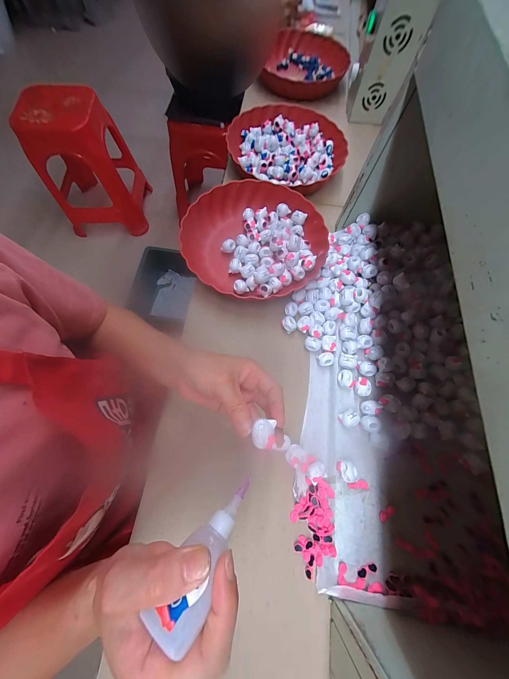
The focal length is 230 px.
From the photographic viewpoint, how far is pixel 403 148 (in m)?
0.323

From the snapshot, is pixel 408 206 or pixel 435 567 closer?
pixel 435 567

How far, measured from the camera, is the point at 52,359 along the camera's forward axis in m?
0.201

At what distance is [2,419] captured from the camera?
0.554 ft

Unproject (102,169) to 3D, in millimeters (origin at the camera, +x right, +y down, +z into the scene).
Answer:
(-661, -738, 1008)

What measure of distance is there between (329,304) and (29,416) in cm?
38.2

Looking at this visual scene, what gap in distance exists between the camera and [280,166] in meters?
0.460

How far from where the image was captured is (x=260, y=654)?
0.261 metres

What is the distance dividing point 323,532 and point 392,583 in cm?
8.8

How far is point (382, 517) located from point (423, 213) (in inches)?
18.49

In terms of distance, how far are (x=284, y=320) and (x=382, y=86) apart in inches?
23.34

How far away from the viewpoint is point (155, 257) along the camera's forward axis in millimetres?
1125

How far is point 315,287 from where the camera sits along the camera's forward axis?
40.1 cm

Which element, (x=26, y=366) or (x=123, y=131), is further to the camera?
(x=123, y=131)

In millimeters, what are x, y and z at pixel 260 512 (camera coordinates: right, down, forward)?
(8, 228, 307)

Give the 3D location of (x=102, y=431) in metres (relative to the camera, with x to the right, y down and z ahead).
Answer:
(-0.162, 0.098, 0.249)

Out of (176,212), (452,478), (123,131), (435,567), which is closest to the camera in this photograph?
(435,567)

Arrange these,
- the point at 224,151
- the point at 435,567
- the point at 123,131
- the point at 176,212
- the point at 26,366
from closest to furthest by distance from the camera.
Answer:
1. the point at 26,366
2. the point at 435,567
3. the point at 224,151
4. the point at 176,212
5. the point at 123,131

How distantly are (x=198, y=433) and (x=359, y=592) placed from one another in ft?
0.860

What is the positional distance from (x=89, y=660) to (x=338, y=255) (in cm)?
159.6

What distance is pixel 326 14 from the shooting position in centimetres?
77.1

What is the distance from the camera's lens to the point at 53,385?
202mm
